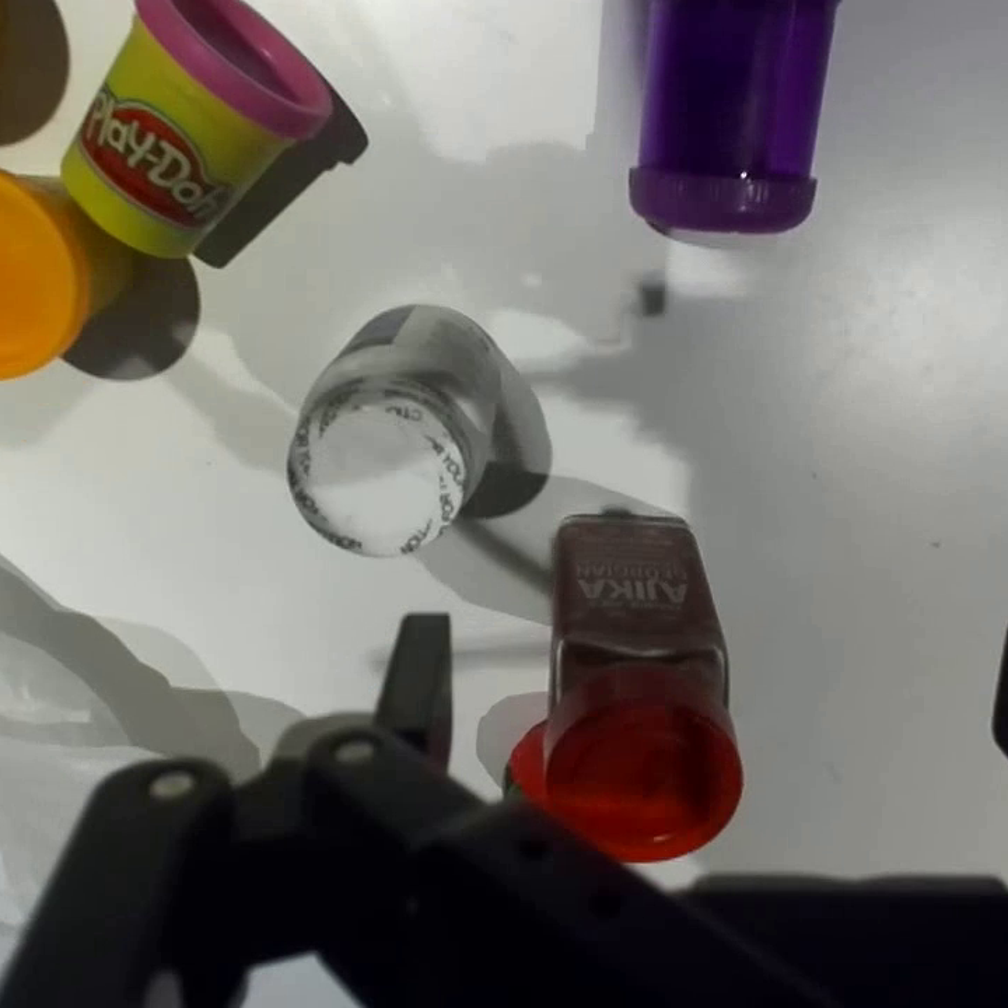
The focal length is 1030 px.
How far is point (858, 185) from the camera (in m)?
0.278
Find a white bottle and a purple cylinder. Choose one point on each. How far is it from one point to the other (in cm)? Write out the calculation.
White bottle: pixel (391, 450), depth: about 22.3 cm
Purple cylinder: pixel (738, 51), depth: about 23.2 cm
Difference across the image: about 11.9 cm
Depth difference = 23.2 - 22.3 = 0.9 cm
Straight-line distance = sqrt(difference across the image^2 + depth difference^2) = sqrt(11.9^2 + 0.9^2) = 11.9 cm
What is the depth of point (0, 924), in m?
0.372
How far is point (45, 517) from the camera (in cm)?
32.5
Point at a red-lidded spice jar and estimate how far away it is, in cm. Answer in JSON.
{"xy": [639, 781], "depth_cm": 22.6}
